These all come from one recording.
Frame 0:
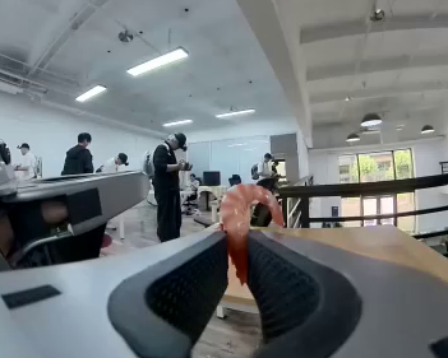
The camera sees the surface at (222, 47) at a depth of 3.3m.
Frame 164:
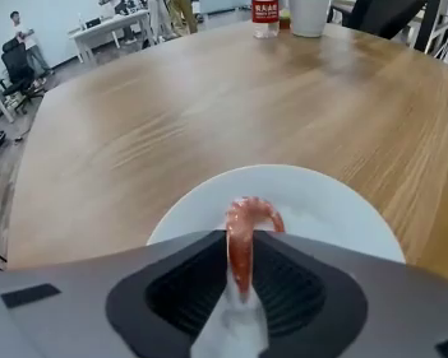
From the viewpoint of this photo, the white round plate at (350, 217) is 0.1m away.
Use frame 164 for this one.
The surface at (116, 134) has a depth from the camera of 0.2m.
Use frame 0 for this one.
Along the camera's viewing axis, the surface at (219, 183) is 6.5m out.
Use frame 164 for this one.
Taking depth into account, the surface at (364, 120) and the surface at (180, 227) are 0.2m apart.
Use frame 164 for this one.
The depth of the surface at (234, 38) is 0.4m.
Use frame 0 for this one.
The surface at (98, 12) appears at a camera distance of 1.9m.
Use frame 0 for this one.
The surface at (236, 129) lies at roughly 6.5m from the camera.
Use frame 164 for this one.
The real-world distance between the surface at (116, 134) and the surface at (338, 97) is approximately 0.3m.
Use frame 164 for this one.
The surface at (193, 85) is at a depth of 0.3m.
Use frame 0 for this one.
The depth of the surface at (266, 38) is 1.2m.
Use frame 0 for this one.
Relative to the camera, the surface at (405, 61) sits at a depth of 3.0m.
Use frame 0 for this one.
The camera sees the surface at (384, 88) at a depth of 4.2m.
